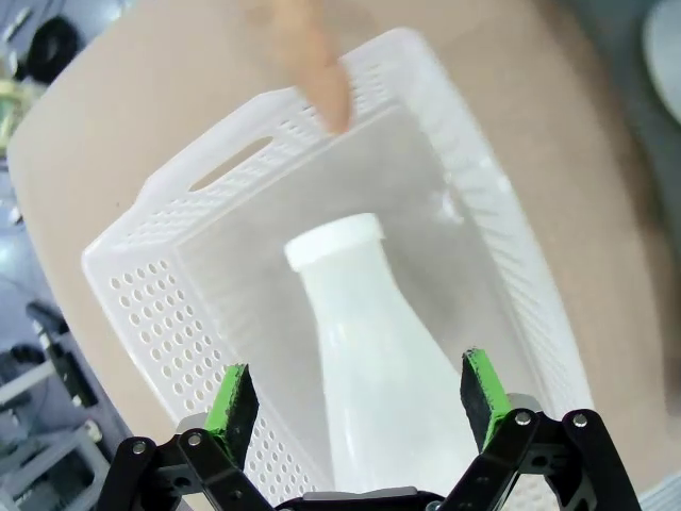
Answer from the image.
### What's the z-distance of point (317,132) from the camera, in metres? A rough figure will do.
0.20 m

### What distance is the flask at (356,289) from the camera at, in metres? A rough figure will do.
0.18 m

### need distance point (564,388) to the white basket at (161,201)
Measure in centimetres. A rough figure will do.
24 cm

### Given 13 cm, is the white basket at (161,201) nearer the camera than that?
no

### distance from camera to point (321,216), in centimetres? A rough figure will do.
23 cm

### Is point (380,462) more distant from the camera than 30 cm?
no

